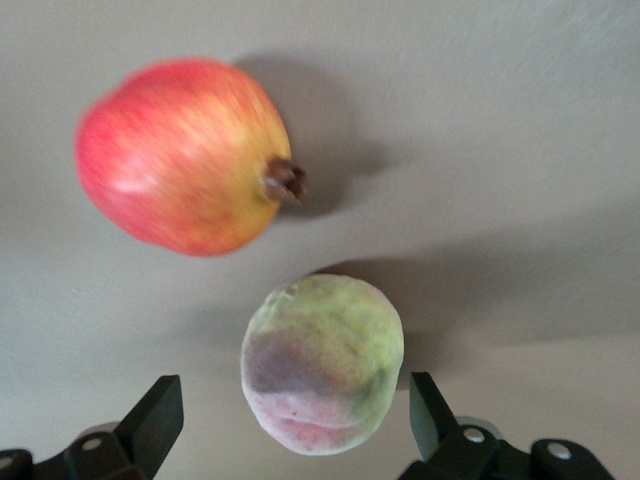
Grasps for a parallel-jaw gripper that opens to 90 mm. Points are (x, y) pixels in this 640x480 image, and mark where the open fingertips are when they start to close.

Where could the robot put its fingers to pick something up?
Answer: [[165, 39], [241, 270]]

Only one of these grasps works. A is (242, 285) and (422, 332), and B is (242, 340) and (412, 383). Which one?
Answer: B

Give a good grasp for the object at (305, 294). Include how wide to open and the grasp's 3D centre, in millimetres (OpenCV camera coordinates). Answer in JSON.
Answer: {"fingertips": [[238, 338], [419, 371]], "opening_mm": 84, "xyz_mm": [0, 50, 172]}

